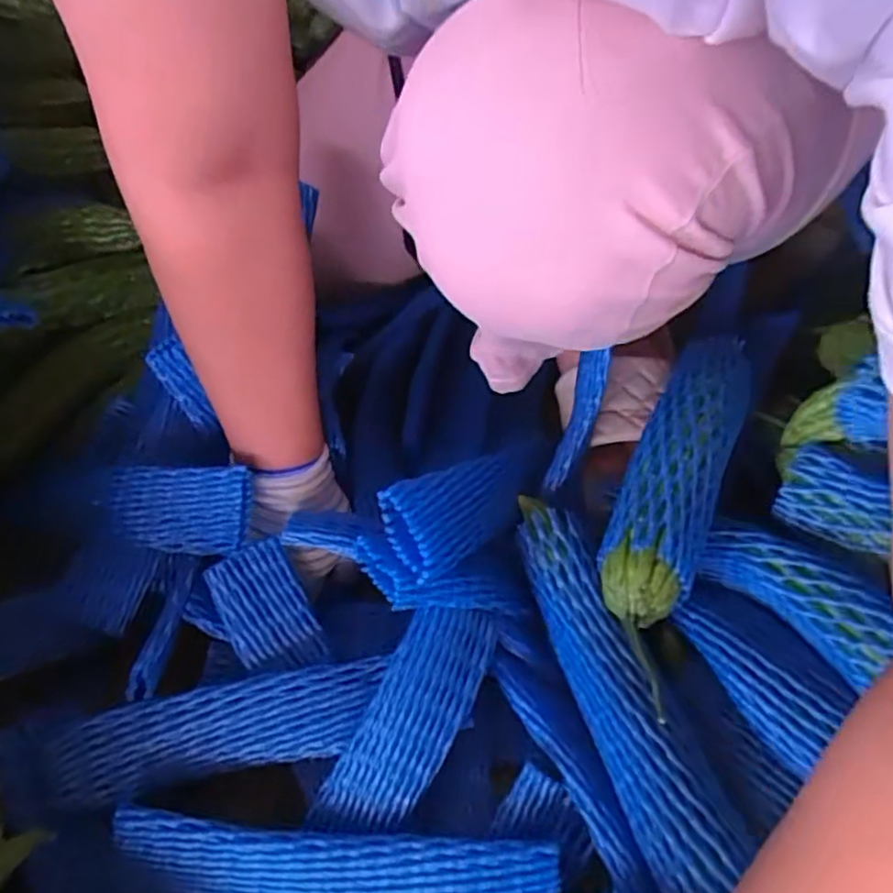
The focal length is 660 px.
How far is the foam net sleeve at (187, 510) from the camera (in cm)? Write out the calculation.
Edges: (106, 505), (250, 503)
True size ~ 9.0 cm
Apparent size = sqrt((250 - 106)**2 + (505 - 503)**2) = 144 px
Depth = focal length * true size / apparent size = 660 * 9.0 / 144 = 41.2 cm
